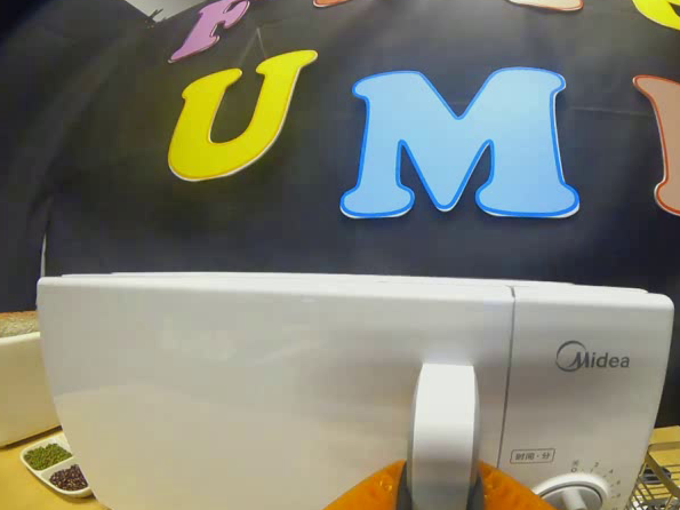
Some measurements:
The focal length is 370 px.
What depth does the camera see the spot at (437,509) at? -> Approximately 8.9 cm.
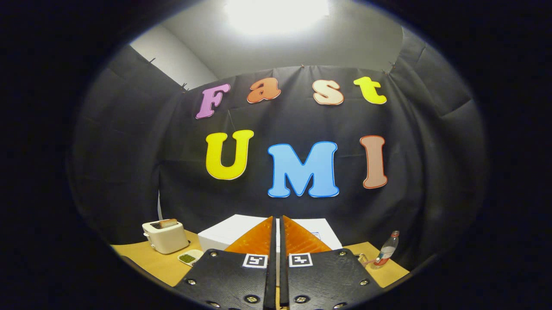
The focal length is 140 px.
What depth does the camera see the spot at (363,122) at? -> Approximately 61.3 cm.
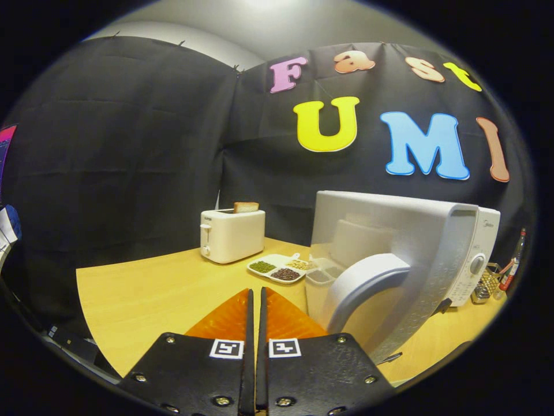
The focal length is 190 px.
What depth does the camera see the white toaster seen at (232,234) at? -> Approximately 51.1 cm.
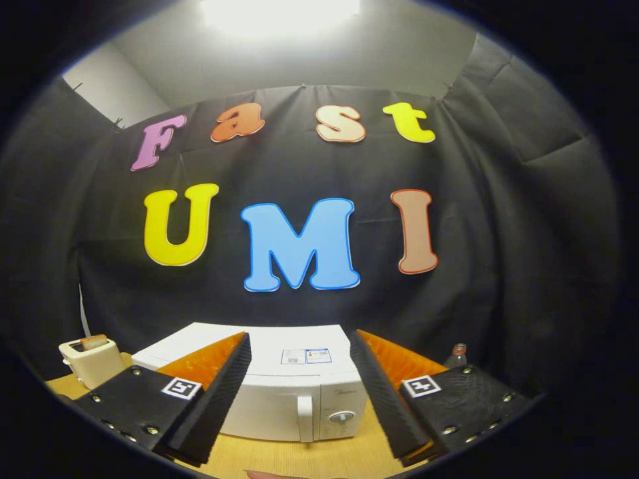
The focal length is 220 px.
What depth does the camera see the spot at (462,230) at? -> Approximately 63.0 cm.
